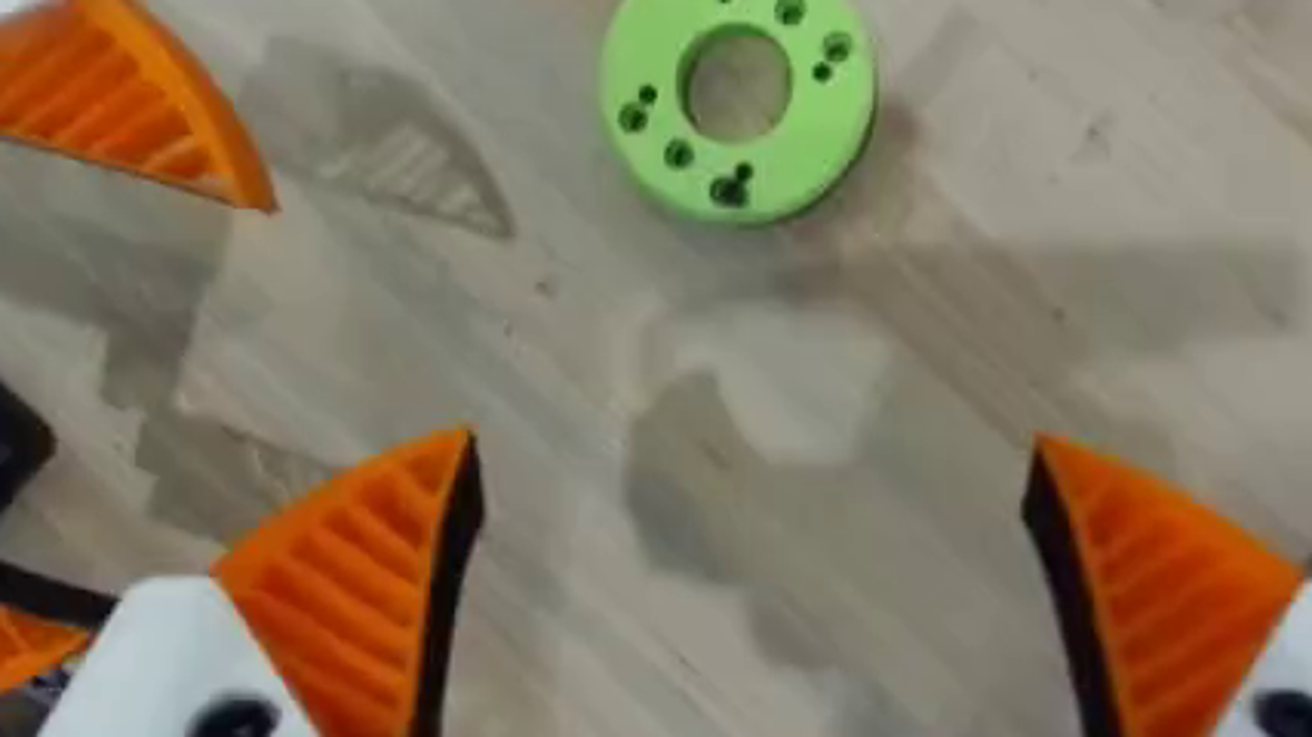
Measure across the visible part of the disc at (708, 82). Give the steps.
Real size ≈ 8.7 cm
Edges: (603, 82), (874, 82)
Apparent size = 874 - 603 = 271 px
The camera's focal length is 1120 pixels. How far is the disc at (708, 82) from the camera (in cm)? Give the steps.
Distance from the camera = focal length * real size / apparent size = 1120 * 8.7 / 271 = 36.0 cm
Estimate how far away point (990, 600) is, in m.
0.399
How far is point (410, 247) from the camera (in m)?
0.398
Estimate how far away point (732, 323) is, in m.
0.393
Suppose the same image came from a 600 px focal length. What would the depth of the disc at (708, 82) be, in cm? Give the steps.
Distance from the camera = focal length * real size / apparent size = 600 * 8.7 / 271 = 19.3 cm
